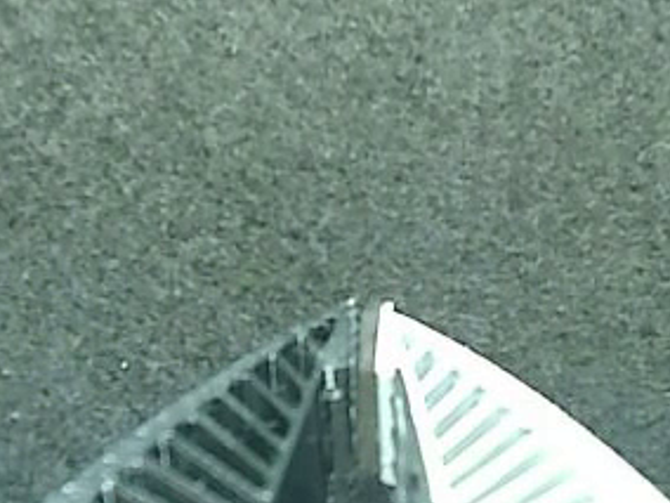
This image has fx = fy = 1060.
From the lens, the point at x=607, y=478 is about 10.0 cm away.
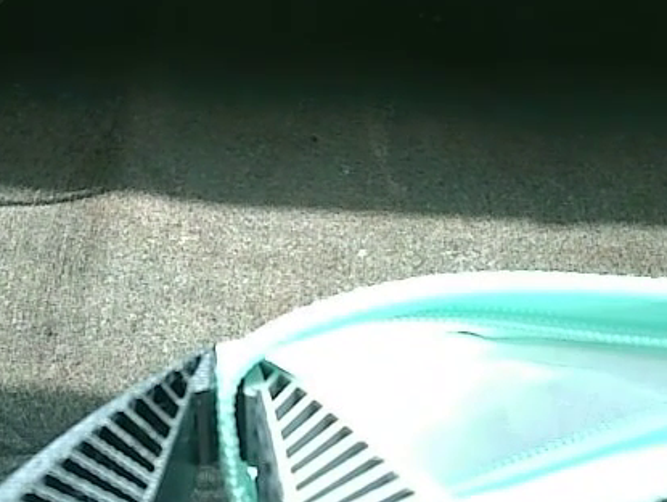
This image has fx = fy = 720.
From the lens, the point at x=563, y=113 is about 34.4 cm away.
